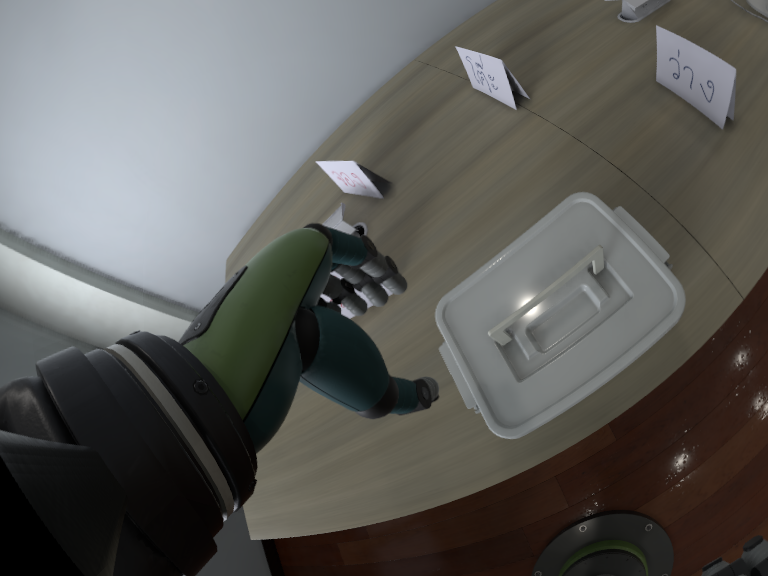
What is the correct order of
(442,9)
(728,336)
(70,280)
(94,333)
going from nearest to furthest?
(728,336), (442,9), (70,280), (94,333)

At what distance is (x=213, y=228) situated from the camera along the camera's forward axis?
1312 millimetres

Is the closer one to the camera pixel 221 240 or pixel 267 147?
pixel 267 147

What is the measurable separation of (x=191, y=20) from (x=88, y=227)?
1.07 m

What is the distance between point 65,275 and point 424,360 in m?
1.82

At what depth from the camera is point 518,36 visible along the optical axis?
62.4cm

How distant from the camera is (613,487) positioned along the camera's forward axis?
0.68m

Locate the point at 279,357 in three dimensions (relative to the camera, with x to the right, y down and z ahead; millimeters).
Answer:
(-30, 20, 82)

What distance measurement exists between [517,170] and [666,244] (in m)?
0.30

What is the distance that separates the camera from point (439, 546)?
3.161 ft

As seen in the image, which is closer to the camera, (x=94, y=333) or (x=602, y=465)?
(x=602, y=465)

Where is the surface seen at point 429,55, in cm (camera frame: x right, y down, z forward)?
(16.2, -82.6, 86.5)

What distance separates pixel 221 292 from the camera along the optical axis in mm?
97

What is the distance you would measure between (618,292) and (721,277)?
0.22 metres

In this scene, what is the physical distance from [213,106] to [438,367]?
1.19 metres

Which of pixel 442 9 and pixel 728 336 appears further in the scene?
pixel 442 9

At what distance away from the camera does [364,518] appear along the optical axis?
45.7 cm

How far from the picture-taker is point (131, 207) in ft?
3.41

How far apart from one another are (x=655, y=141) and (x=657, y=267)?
1.057ft

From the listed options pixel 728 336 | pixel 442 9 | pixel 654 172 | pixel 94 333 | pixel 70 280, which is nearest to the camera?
pixel 654 172

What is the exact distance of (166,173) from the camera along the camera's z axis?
1.02 metres

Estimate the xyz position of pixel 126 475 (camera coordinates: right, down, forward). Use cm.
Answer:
(-4.4, 3.2, 3.2)

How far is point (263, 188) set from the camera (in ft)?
4.15
